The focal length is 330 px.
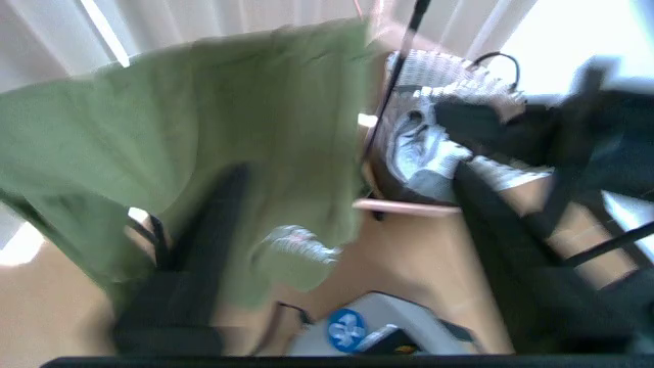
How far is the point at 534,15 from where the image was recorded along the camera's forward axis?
107.8 cm

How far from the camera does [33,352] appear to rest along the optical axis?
941 millimetres

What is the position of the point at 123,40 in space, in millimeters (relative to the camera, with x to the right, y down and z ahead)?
(-358, -253, 589)

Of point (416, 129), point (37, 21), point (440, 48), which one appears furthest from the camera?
point (440, 48)

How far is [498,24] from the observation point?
41.48 inches

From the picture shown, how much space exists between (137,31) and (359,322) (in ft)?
2.722

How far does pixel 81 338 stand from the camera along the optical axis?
96.2 centimetres

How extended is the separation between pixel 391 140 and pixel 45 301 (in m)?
1.132

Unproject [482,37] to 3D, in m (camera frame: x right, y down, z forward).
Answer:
(0.526, -0.476, 1.084)

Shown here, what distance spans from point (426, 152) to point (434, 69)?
29.2cm

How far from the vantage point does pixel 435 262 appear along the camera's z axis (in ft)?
3.774

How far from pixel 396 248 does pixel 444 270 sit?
0.580ft

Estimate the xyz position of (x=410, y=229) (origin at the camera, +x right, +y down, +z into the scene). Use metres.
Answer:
(0.314, 0.172, 1.193)

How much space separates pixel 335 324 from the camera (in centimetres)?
89.7

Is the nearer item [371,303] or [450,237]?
[371,303]

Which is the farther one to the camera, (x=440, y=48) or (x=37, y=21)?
(x=440, y=48)

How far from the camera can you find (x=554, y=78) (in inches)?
51.73

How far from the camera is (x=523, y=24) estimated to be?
1091 mm

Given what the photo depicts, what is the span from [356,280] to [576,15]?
3.838 ft

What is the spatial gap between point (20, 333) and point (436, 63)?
4.744 feet

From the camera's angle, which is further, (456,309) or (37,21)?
(456,309)

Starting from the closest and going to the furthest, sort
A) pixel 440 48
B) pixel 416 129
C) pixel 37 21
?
pixel 37 21, pixel 416 129, pixel 440 48

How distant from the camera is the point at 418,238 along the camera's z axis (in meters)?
1.180
